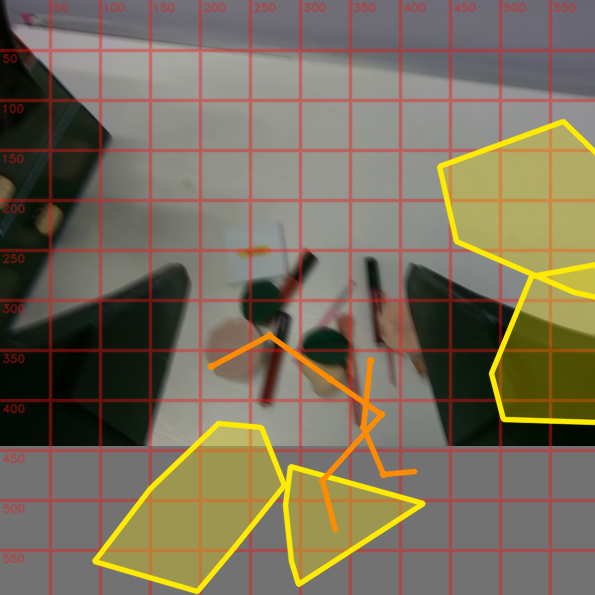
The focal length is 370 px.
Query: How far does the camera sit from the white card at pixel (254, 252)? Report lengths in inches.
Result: 18.4 inches
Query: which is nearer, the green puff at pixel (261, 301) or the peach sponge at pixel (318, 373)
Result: The peach sponge
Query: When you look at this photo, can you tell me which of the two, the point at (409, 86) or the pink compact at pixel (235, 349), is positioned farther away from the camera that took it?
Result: The point at (409, 86)
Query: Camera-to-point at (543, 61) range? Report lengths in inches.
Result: 21.5 inches
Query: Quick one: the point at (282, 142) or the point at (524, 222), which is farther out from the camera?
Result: The point at (282, 142)
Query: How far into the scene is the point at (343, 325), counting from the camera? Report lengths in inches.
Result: 16.7 inches
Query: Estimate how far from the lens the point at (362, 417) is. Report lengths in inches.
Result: 15.3 inches
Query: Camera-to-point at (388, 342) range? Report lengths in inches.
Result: 15.7 inches
